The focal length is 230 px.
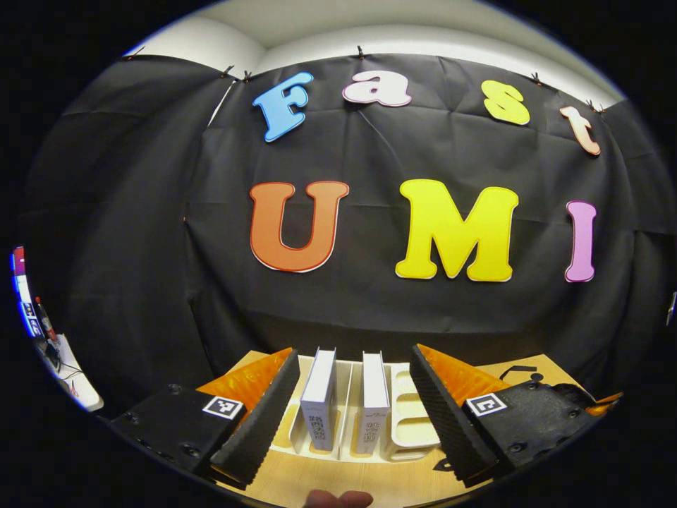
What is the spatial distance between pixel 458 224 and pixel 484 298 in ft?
0.75

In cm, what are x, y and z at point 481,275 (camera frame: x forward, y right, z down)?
(46.9, 35.1, 6.0)

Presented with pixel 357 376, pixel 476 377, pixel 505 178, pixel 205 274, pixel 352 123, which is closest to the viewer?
pixel 476 377

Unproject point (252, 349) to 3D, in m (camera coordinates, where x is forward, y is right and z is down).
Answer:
(0.667, -0.302, 0.369)

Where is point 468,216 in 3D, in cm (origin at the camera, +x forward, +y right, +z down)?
(46.8, 31.2, -10.6)

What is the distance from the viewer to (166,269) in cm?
55.6

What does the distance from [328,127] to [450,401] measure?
2.245 feet

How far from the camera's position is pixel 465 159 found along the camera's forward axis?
1.503ft

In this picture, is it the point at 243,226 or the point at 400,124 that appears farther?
the point at 243,226

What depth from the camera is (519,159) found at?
0.41 m

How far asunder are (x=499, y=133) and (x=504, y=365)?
2.716 ft

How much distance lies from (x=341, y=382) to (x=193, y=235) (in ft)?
2.09

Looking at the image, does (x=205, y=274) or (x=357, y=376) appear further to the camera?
(x=205, y=274)

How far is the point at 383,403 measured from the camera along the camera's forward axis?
19.9 cm

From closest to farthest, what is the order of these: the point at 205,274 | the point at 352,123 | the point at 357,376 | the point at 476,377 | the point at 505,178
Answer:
the point at 476,377
the point at 357,376
the point at 505,178
the point at 352,123
the point at 205,274

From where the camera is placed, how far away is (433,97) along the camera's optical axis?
1.494 feet

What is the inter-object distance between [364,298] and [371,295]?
0.02 m

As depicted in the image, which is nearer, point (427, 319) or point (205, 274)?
point (427, 319)

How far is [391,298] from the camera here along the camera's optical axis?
53.6 cm

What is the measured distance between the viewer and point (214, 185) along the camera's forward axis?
23.50 inches

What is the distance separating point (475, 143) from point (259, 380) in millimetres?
677

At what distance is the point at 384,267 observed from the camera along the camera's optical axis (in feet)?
1.76

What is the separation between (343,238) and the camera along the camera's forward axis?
552 millimetres
